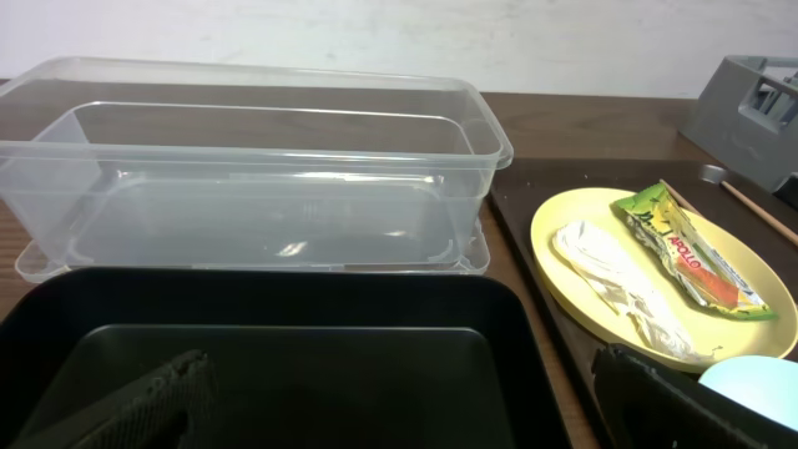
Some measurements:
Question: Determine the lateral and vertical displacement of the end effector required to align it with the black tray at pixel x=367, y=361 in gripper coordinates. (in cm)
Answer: 2.0 centimeters left; 10.4 centimeters down

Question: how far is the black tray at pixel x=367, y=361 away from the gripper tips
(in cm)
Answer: 15.1 centimeters

